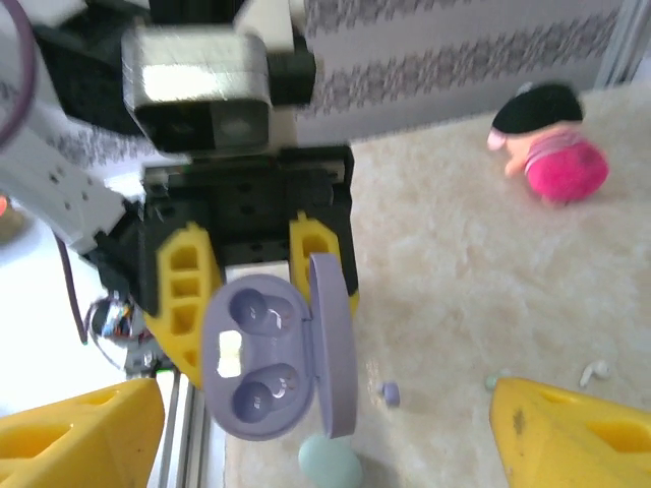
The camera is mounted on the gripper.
Input: Could you estimate how far the surface at (x=101, y=162) is from the camera (centimeters)? Leave out the unit.
Output: 71.6
Input: The table near (x=458, y=264) is further than the surface at (x=334, y=356) by how much (centimeters)? Leave out the unit.
Output: 37.0
Input: In this picture, how far from the camera is the lavender earbud near (x=389, y=390) (centimeters)? Leave out the unit.
Output: 39.4
Input: Where along the depth axis is the surface at (x=308, y=162), counting from the camera (centimeters)? Leave out the unit.
Output: 18.7
Input: what is distance of the surface at (x=515, y=299) to the camera
Report lengths in centimeters. Leave out the unit.
Output: 44.1
Input: Check whether the distance from the camera to the surface at (x=440, y=232) exceeds 90cm. (yes/no)
Output: No.
